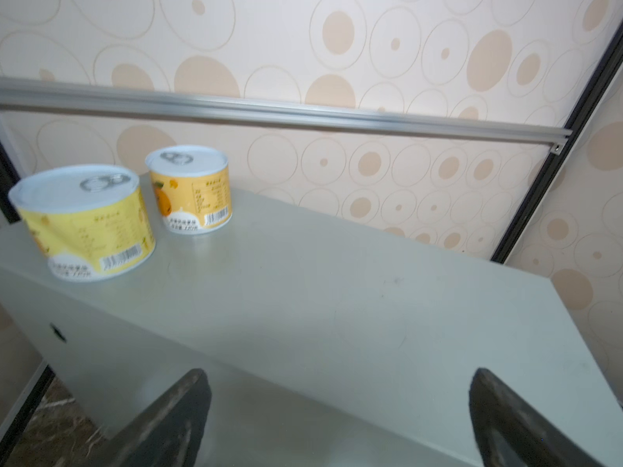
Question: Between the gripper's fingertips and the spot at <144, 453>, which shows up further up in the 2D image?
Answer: the gripper's fingertips

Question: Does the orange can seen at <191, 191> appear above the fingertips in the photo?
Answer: yes

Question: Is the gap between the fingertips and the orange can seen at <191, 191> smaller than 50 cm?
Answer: yes

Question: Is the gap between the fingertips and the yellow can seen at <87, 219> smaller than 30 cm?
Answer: yes

